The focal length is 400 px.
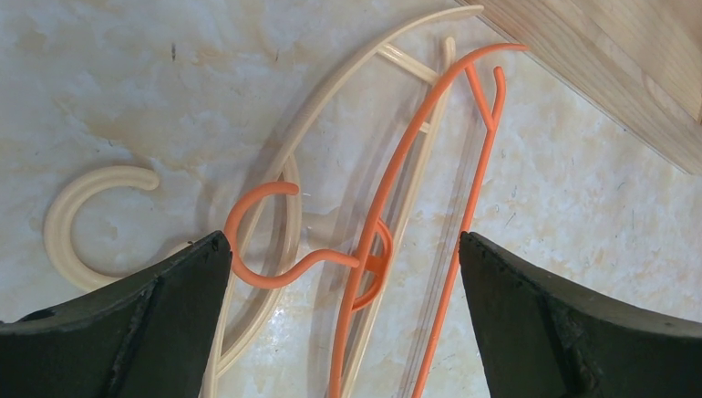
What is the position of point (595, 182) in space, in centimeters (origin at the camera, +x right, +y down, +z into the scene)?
(26.0, -1.8, 42.0)

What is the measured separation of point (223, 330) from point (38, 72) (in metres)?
0.160

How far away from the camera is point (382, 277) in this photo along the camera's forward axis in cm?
26.8

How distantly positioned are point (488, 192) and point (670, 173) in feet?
1.127

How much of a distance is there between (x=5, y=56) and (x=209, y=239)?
132 millimetres

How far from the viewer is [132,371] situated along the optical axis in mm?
80

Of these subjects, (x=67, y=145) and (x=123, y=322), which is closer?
(x=123, y=322)

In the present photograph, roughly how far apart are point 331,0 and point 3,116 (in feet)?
0.591

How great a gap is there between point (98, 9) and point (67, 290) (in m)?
0.136

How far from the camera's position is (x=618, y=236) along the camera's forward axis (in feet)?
1.505

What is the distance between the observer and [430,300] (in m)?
0.316

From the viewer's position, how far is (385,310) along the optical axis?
294 mm

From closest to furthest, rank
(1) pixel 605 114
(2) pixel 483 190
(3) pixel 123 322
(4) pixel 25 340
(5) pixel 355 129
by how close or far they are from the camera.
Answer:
(4) pixel 25 340 → (3) pixel 123 322 → (5) pixel 355 129 → (2) pixel 483 190 → (1) pixel 605 114

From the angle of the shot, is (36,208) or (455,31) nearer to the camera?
(36,208)

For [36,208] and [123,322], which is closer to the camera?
[123,322]

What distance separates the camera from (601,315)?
7.4cm

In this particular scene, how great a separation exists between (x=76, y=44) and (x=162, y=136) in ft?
0.181

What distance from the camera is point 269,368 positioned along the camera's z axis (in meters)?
0.251

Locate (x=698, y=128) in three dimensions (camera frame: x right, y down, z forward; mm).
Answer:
(357, -73, 405)

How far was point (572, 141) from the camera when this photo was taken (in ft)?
1.275

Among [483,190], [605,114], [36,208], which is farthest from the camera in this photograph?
[605,114]

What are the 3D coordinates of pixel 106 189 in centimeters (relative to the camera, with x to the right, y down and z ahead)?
(-12.1, -0.5, 19.1)

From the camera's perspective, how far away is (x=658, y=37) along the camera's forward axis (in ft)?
1.437
